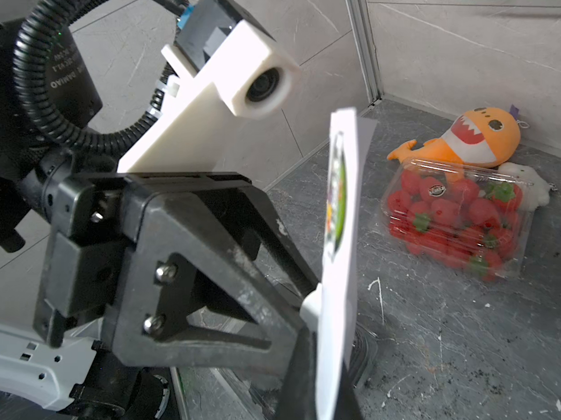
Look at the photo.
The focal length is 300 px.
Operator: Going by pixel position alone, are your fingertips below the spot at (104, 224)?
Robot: yes
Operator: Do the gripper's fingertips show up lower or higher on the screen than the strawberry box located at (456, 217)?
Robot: lower
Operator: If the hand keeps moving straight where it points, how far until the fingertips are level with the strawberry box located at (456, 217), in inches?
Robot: 12.2
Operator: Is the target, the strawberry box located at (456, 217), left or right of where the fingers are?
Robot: right
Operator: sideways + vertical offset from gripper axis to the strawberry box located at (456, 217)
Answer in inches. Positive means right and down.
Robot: (7.8, 6.8)
